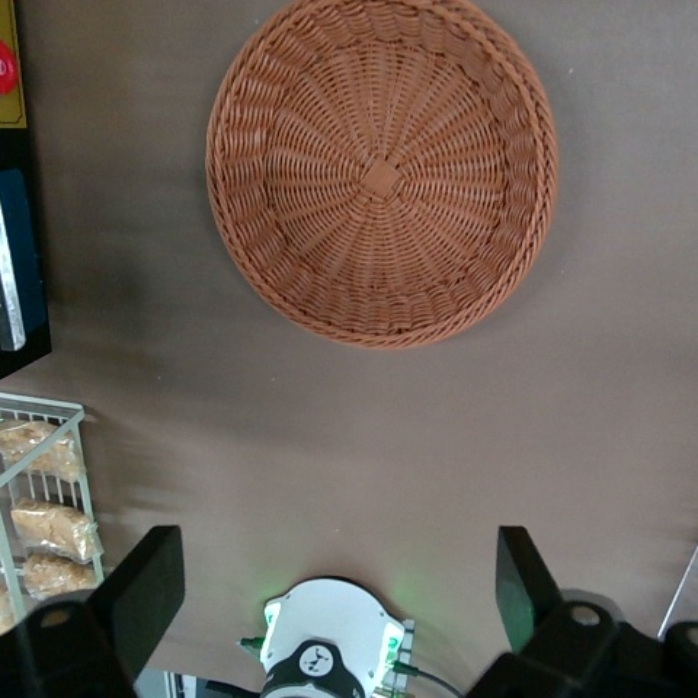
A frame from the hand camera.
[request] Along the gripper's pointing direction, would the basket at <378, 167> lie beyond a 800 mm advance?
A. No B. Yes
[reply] A.
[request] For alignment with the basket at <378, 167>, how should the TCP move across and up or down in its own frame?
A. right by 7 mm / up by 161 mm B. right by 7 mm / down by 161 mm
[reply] A.
